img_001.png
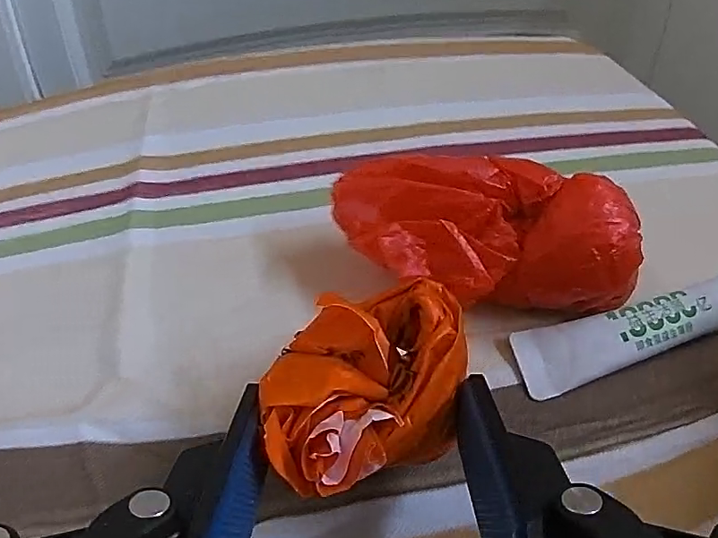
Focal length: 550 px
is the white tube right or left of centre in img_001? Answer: right
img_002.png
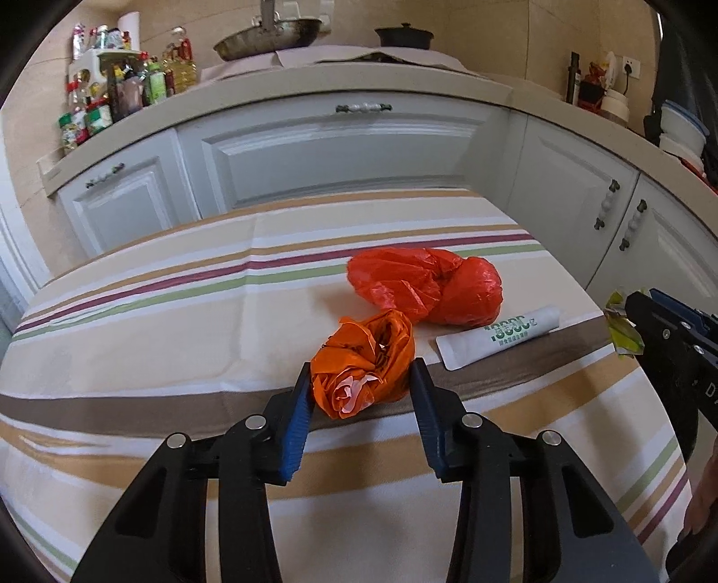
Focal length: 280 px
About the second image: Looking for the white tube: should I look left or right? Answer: right
